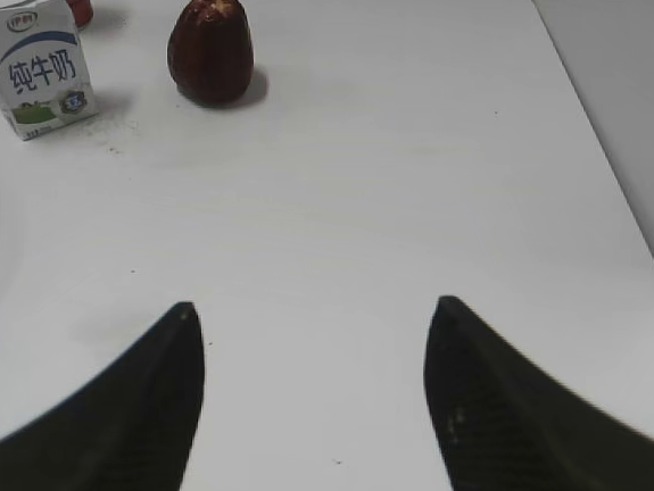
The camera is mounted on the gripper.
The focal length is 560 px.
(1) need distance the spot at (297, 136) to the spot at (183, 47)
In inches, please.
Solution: 4.4 in
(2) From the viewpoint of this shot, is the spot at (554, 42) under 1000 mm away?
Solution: Yes
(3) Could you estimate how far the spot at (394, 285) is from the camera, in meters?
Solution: 0.366 m
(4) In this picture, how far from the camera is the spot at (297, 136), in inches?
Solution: 18.0 in
